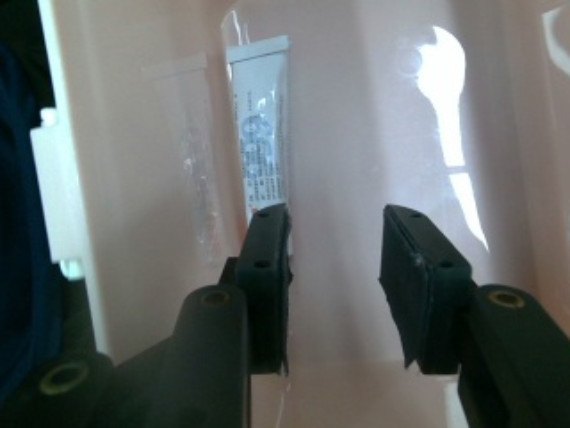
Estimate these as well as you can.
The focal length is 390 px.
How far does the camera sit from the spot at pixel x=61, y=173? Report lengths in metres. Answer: 0.092 metres
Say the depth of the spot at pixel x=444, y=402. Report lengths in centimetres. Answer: 20.2 centimetres
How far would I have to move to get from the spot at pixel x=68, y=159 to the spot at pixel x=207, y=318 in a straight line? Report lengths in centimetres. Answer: 5.4 centimetres
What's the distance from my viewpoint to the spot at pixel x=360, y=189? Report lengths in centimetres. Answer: 20.3 centimetres
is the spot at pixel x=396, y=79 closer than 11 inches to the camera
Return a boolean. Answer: true
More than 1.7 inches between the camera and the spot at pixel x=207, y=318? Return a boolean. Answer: true
